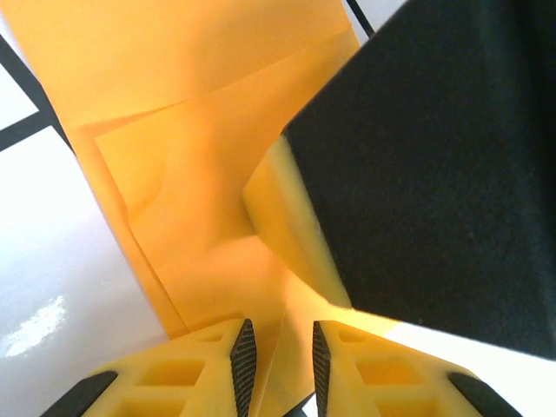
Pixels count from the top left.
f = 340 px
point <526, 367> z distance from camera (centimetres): 13.8
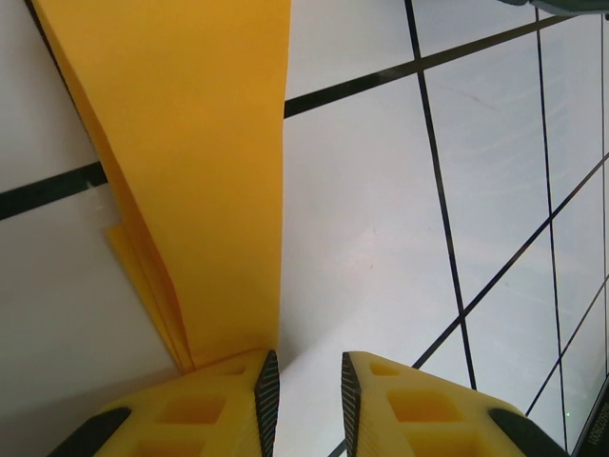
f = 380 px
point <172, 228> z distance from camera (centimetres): 7.6
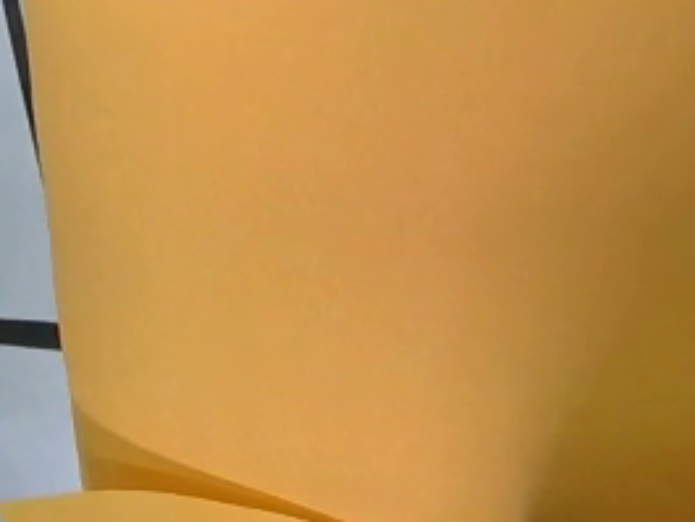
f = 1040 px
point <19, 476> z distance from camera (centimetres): 16.7
